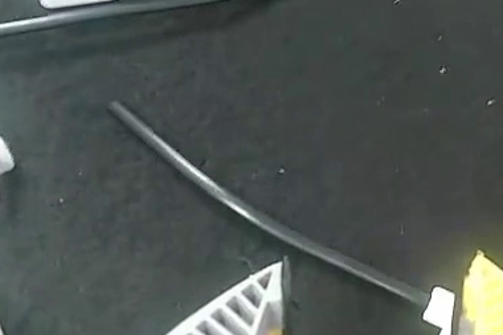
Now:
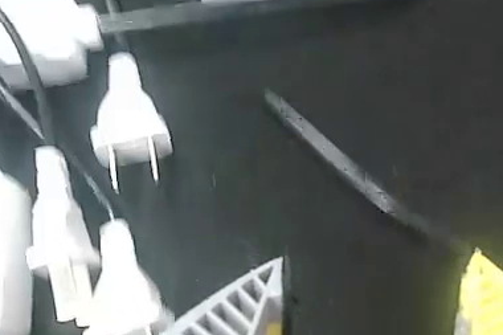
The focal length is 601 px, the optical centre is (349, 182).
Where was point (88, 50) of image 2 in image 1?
out of view
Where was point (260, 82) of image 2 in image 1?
[110, 90]
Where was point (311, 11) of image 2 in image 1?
[164, 14]
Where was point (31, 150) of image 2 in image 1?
out of view
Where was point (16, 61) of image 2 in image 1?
out of view
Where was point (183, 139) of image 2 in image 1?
[24, 154]
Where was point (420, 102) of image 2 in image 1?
[280, 104]
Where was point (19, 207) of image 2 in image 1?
out of view
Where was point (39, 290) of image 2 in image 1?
out of view
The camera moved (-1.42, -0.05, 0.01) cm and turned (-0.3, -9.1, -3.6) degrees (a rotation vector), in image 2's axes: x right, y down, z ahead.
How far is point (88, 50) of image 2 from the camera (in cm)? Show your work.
Match in image 1: out of view, so can't triangulate
Estimated depth ≈ 22.0 cm
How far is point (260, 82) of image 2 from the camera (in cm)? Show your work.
Match in image 1: (110, 90)
Lens distortion: small
Without the rotation = (110, 90) rotated by (0.3, 9.1, 3.6) degrees = (221, 80)
Shift in x = 221 - 260 = -39 px
Pixels from centre = 221 - 349 = -128 px
Depth = (focal length * move right - pixels from centre * move ahead) / shift = (601 * (-1.42) - (-128) * 0.01) / (-39) = (-853.42 - (-1.28)) / (-39) = -852.14 / (-39) = 21.8 cm
